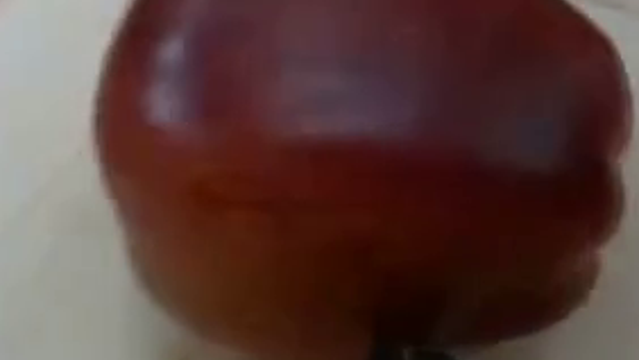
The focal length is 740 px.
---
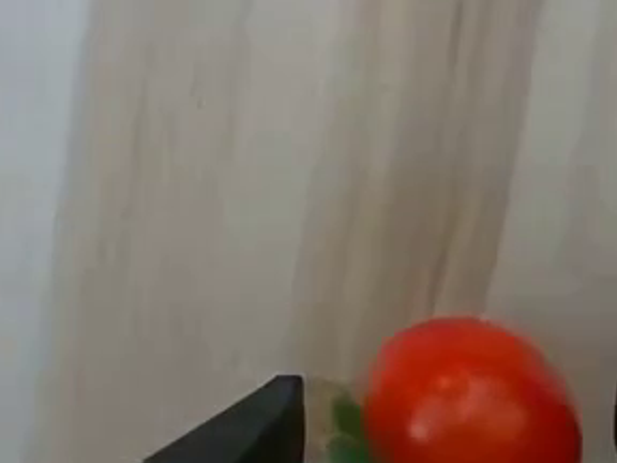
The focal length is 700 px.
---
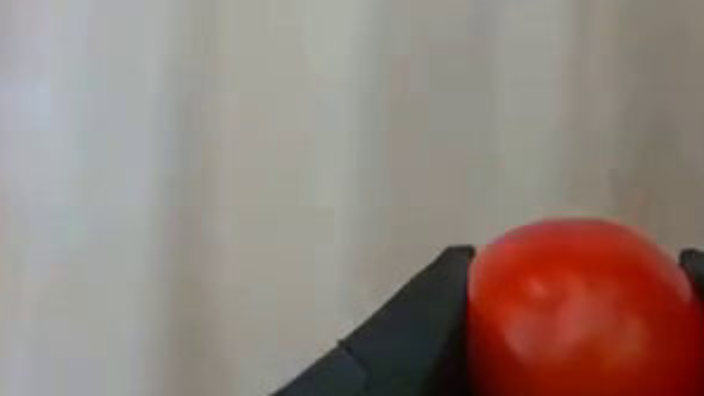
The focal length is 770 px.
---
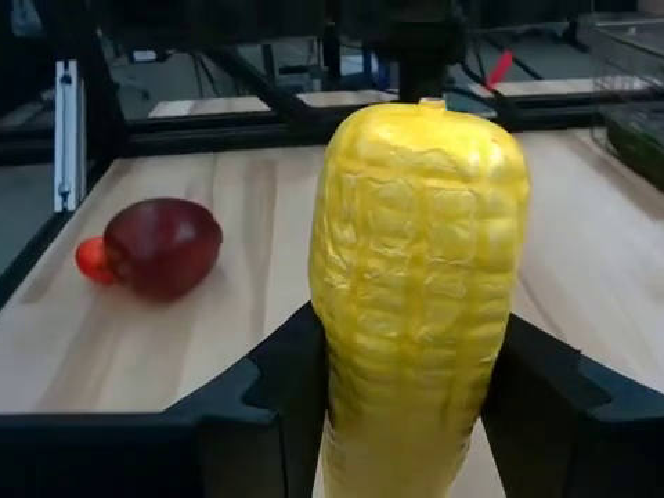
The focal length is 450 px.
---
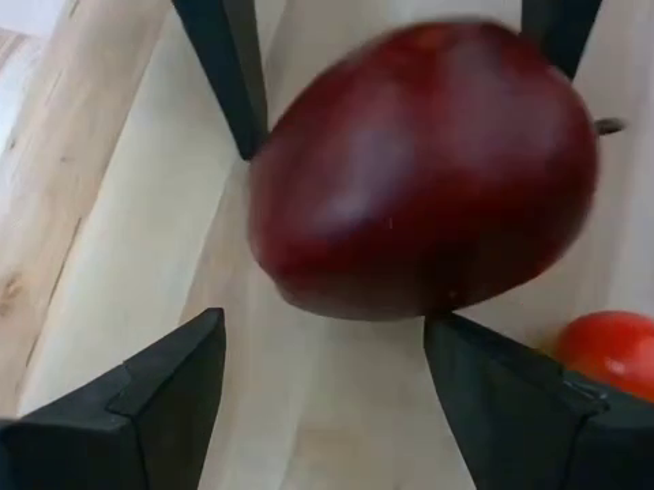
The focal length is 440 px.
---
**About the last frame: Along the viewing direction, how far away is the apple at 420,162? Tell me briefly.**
82 mm, roughly.

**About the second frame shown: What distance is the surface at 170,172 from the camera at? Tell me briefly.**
128 mm.

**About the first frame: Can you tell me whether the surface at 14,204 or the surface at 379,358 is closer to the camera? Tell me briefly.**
Should be the surface at 379,358.

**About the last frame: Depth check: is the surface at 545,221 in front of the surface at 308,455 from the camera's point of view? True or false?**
True

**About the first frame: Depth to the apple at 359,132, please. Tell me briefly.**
I'd estimate 97 mm.

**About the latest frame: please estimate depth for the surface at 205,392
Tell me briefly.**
Roughly 84 mm from the viewpoint.

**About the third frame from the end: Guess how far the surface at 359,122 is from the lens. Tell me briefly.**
169 mm or so.

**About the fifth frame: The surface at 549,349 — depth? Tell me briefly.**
It's roughly 137 mm from the lens.

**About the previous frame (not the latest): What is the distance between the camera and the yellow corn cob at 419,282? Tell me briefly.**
Close to 71 mm.

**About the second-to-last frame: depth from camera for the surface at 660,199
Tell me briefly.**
Maybe 396 mm.

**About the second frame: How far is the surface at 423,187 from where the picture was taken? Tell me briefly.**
I'd estimate 120 mm.

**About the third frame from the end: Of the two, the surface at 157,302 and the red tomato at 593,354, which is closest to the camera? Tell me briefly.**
It's the red tomato at 593,354.

